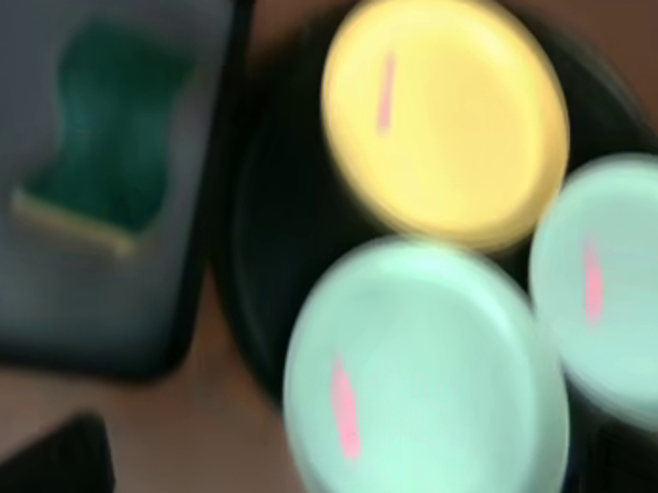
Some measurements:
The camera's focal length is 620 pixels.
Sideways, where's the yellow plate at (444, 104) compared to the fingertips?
Right: 0.067 meters.
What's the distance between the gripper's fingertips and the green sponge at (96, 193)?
0.265 meters.
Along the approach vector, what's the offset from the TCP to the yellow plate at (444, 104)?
0.361 meters.
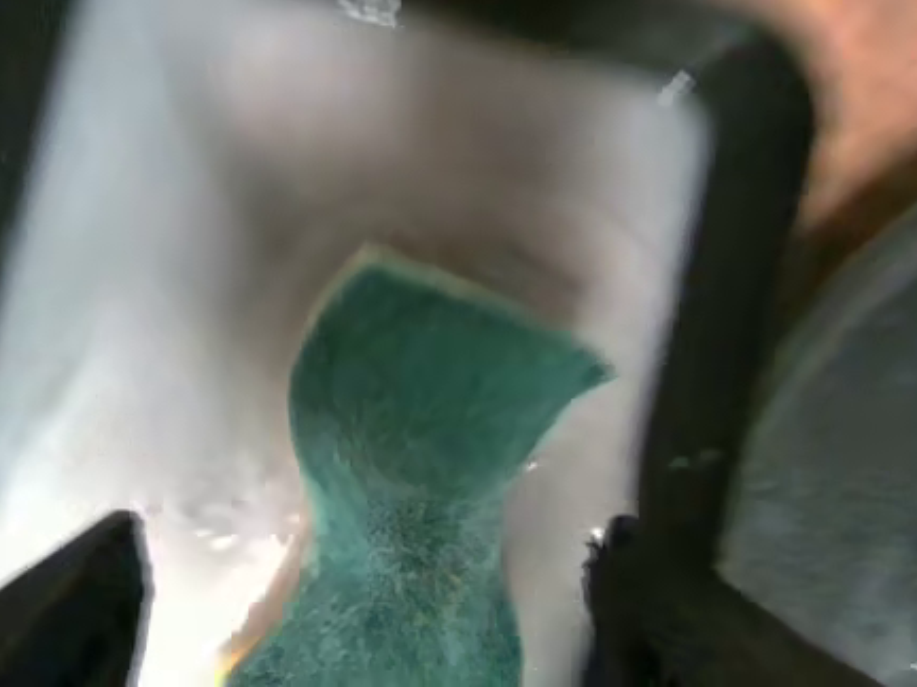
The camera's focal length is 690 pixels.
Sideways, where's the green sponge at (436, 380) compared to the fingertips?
Right: 0.014 meters.
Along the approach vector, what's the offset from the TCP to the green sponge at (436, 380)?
0.055 meters.
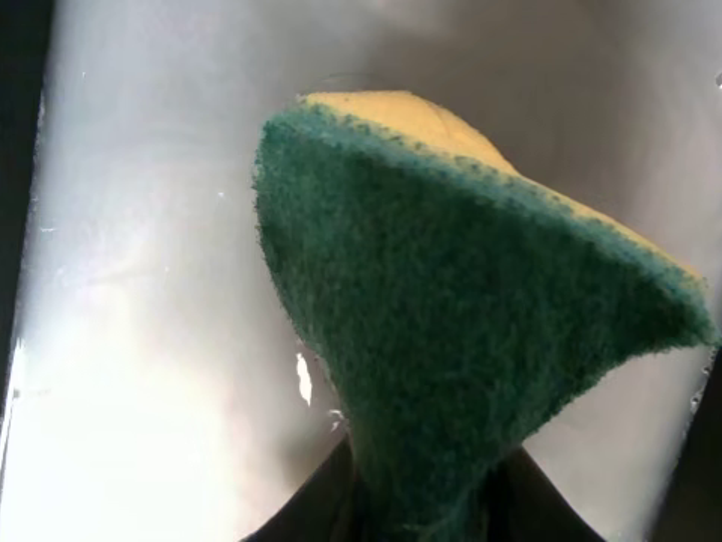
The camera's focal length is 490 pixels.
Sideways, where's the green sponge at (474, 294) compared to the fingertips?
Right: 0.007 meters.
